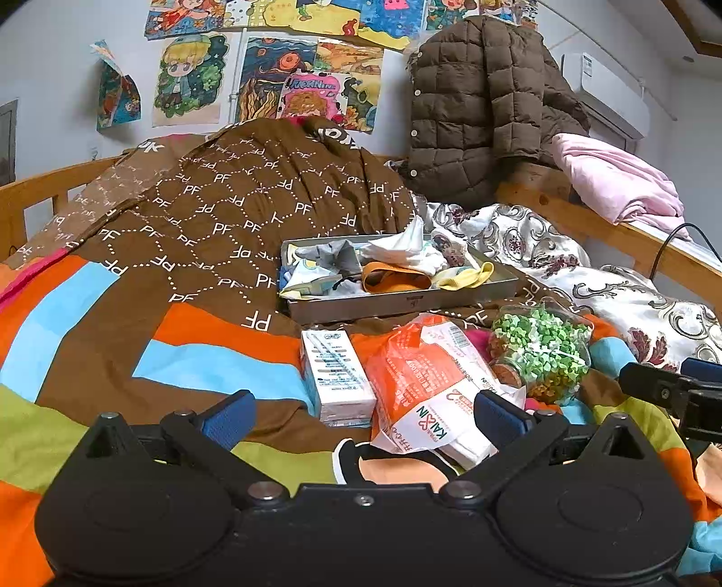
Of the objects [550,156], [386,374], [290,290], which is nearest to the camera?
[386,374]

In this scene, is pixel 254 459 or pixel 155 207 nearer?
pixel 254 459

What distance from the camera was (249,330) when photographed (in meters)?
0.385

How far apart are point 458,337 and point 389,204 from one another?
0.467 metres

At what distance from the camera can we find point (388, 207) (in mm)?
722

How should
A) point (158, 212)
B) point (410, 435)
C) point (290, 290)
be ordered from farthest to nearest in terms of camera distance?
1. point (158, 212)
2. point (290, 290)
3. point (410, 435)

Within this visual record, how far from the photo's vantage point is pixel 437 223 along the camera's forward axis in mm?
831

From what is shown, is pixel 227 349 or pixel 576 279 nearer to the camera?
pixel 227 349

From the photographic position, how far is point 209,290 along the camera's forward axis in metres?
0.400

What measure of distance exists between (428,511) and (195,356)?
0.305 meters

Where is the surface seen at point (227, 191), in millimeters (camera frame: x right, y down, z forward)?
(-278, -244, 615)

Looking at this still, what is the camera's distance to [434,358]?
29.8 cm

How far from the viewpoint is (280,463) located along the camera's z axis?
0.221 metres

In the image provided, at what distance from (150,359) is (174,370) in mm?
31

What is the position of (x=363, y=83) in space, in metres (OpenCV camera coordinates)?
(-0.006, -0.879, 1.086)

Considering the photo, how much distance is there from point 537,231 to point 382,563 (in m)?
0.783

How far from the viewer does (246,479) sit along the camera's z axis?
0.063 m

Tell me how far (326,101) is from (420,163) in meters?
0.475

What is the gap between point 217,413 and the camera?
4.14 inches

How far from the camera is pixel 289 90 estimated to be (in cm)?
102.7

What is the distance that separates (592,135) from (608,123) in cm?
14.9

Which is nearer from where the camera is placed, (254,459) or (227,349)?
(254,459)

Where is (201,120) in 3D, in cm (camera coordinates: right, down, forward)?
(-59.6, -69.6, 98.3)
